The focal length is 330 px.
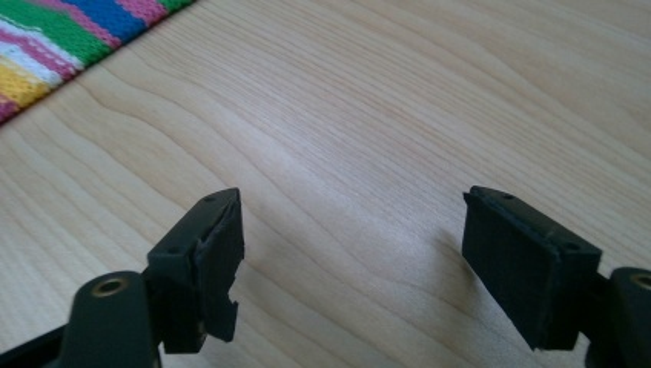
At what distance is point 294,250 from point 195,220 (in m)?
0.045

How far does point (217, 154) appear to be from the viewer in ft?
0.428

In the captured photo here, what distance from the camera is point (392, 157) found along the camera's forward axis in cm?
12.7

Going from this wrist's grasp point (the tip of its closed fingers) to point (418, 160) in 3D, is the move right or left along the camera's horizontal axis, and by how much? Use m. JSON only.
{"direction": "right", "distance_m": 0.027}

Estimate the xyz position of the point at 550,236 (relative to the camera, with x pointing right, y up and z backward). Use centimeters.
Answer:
(4.3, -1.0, -6.4)

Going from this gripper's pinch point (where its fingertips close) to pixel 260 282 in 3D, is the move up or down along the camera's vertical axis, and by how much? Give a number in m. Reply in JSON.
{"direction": "down", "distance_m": 0.026}

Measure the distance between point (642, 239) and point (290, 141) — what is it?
4.98 inches

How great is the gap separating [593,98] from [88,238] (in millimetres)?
203

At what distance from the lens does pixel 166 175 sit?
0.415 feet

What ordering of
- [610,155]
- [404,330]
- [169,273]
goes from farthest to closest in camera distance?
[610,155] → [404,330] → [169,273]

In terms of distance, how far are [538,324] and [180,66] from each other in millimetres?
161

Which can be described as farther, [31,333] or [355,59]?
[355,59]

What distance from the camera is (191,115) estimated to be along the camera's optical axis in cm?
13.9

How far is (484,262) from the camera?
0.083m

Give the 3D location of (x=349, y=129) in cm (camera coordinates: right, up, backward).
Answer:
(1.0, 2.2, -13.4)

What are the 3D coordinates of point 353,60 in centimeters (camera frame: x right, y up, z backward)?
(1.3, 5.6, -15.0)

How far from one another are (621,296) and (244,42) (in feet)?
0.524

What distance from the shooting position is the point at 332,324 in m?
0.102

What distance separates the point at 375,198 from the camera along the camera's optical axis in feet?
0.394

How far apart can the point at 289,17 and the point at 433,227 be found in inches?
4.82

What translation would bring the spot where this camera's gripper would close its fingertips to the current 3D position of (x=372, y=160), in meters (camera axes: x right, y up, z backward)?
(0.009, 0.015, -0.015)

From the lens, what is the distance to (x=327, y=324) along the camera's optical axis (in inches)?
4.01

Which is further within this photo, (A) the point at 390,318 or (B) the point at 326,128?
(B) the point at 326,128

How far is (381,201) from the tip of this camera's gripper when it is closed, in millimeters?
13

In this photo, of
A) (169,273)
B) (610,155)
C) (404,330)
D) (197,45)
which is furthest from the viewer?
(197,45)

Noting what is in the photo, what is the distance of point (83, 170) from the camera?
0.129 meters

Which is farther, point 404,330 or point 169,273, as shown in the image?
point 404,330
